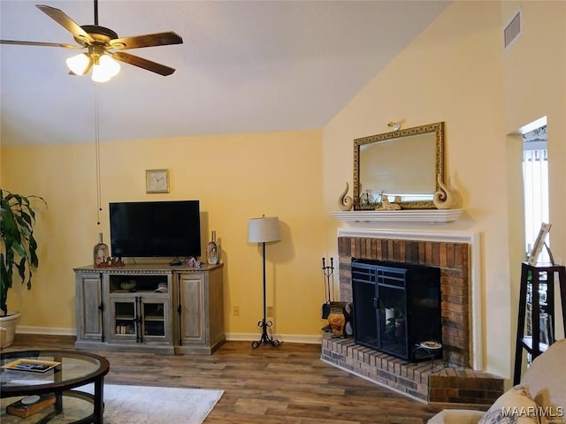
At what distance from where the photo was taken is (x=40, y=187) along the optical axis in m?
5.18

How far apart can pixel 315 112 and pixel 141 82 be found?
1839 mm

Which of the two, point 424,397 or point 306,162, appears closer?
point 424,397

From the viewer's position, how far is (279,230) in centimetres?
437

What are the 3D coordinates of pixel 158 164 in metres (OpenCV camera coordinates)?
(-1.56, -0.60, 4.90)

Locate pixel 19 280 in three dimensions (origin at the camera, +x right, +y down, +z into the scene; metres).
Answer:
(-3.56, 0.92, 5.25)

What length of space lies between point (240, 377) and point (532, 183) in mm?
3903

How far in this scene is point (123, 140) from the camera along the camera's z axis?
16.2 feet

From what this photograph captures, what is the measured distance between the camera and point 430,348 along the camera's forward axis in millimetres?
3197

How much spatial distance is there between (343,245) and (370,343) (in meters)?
1.01

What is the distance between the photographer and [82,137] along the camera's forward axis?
495 centimetres

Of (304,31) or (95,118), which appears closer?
(304,31)

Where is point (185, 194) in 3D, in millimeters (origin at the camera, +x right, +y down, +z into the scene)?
(-1213, -214, 4832)

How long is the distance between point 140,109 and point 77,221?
182 cm

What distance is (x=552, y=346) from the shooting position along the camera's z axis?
1634 mm

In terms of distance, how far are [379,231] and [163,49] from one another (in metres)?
2.60

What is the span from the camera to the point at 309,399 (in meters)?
3.12

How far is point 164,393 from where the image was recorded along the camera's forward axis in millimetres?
3285

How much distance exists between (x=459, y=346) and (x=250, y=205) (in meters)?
2.65

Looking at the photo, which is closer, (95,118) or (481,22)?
(481,22)

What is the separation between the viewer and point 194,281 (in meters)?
4.29
